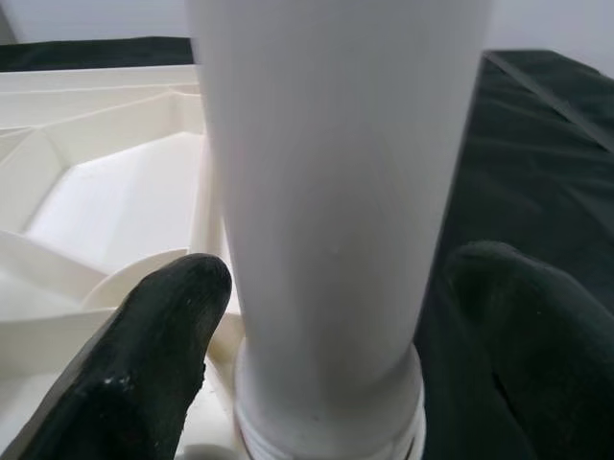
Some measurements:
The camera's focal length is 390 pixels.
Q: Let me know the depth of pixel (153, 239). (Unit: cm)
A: 21.5 cm
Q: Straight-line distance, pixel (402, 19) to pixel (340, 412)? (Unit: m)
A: 0.073 m
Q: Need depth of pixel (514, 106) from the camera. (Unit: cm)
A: 38.2 cm
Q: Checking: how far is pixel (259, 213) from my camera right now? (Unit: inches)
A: 2.4 in
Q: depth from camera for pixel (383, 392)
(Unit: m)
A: 0.082 m
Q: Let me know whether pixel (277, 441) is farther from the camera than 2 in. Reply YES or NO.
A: YES
